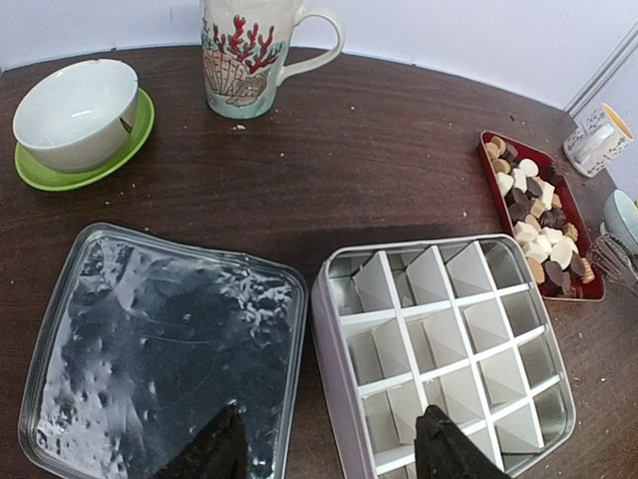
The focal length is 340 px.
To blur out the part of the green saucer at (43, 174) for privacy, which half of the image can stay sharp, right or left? right
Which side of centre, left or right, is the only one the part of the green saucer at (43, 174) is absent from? right
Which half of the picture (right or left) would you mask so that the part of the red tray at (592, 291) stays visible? left
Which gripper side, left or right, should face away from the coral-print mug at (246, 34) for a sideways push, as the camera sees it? right
